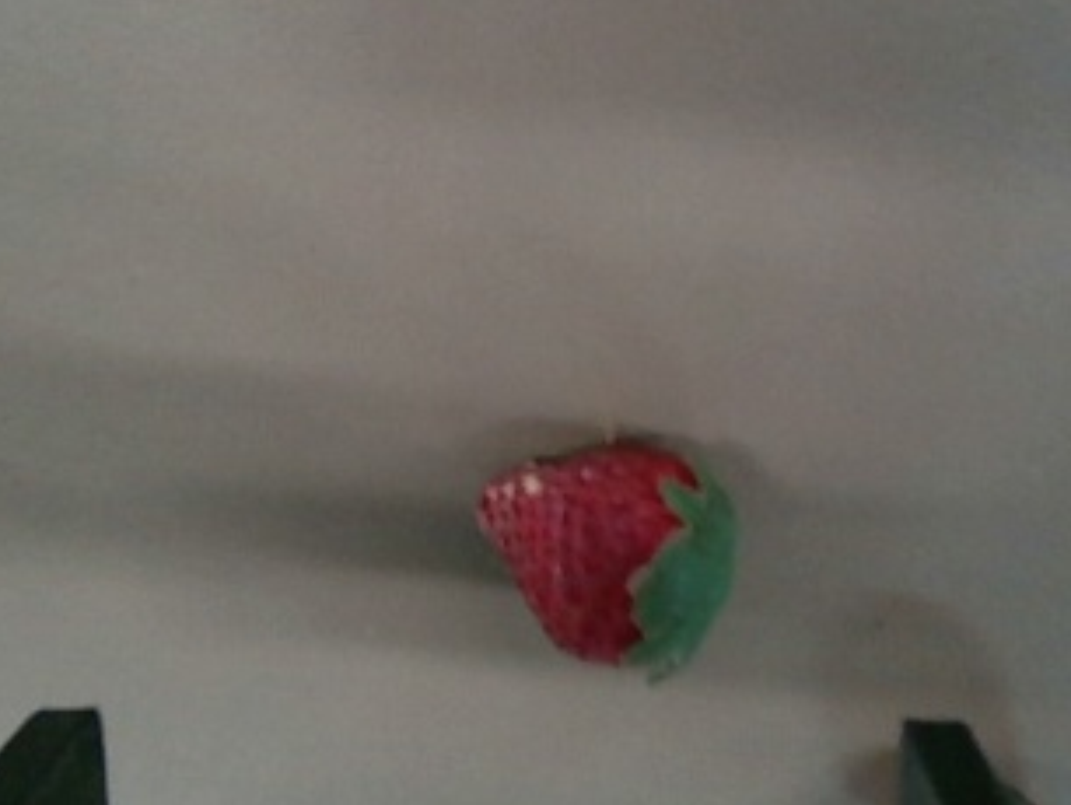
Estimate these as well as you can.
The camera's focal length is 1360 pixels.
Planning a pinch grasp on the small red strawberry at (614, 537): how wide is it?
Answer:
3.2cm.
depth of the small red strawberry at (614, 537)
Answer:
19.0cm.
